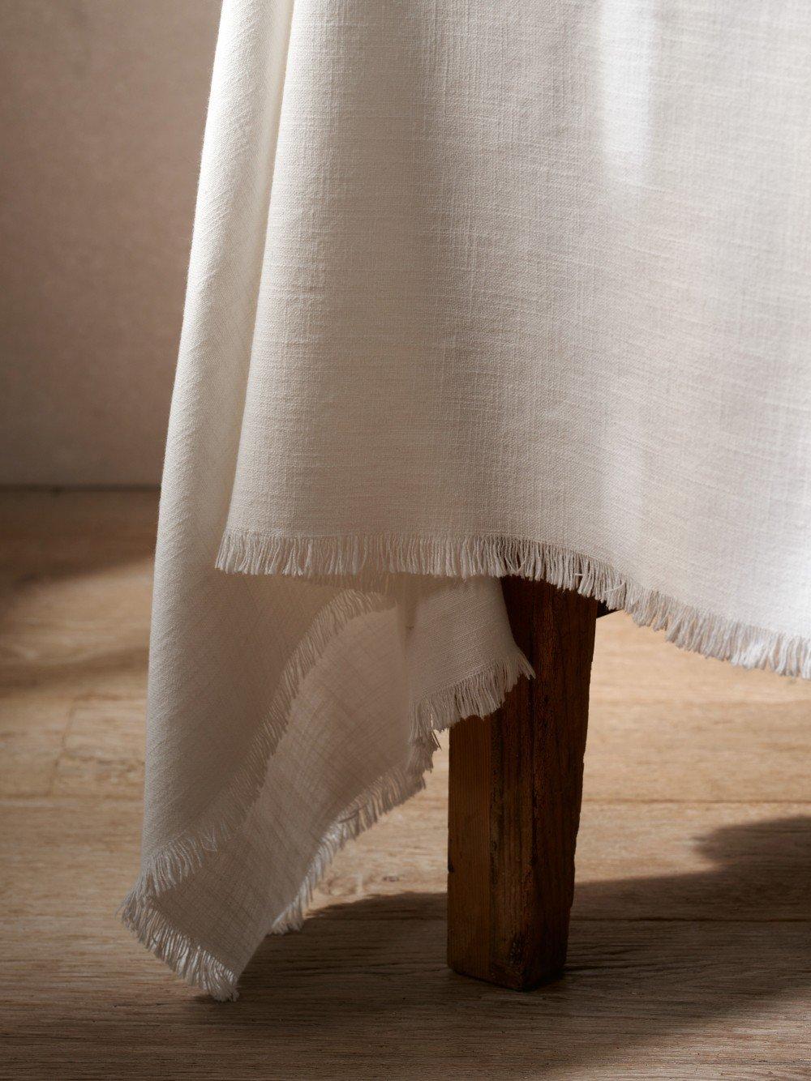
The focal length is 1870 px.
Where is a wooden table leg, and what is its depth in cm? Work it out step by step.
Position in the image: (522, 799)
Opposite edges: (493, 980), (551, 588)
Apparent size = √((551 - 493)² + (980 - 588)²) = 396 px
Real size ≈ 25.0 cm
Distance from the camera = focal length × real size / apparent size = 1870 × 25.0 / 396 = 118.1 cm
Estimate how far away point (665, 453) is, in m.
0.99
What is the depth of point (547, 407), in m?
1.03
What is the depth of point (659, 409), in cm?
99.4
